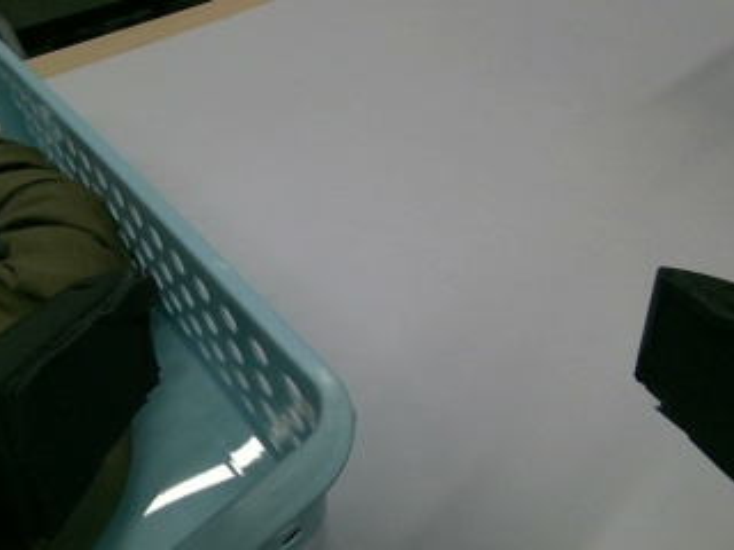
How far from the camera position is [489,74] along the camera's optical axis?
1.200ft

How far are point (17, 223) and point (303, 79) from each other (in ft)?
0.764

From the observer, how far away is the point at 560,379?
7.90 inches

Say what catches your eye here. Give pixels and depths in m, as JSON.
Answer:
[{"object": "basket wall", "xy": [216, 333], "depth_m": 0.161}]

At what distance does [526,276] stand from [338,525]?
0.139 meters

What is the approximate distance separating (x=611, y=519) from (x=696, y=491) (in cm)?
3.3

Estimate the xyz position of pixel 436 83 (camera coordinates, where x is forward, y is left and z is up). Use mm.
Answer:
(358, -50, 137)

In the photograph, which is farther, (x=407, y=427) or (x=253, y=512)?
(x=407, y=427)

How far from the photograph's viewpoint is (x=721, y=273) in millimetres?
238

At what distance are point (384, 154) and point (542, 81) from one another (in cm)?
14.5

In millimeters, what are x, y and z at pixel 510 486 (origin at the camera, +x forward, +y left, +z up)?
(173, -50, -74)

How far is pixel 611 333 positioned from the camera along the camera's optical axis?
0.706ft

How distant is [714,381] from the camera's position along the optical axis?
7.5cm

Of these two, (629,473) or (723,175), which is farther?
(723,175)

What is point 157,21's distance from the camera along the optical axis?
1.589 feet

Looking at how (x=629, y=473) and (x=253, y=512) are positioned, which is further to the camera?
(x=629, y=473)

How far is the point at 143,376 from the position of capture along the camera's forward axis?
0.278 ft

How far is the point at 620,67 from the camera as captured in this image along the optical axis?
374 mm
